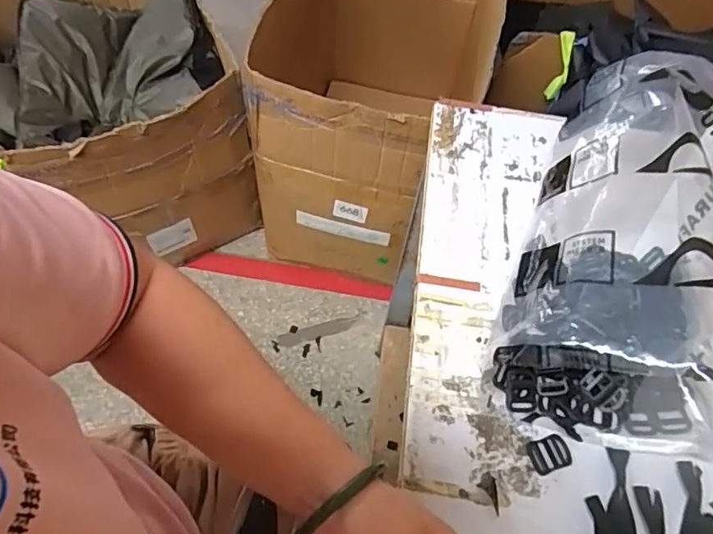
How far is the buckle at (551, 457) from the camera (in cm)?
44.5
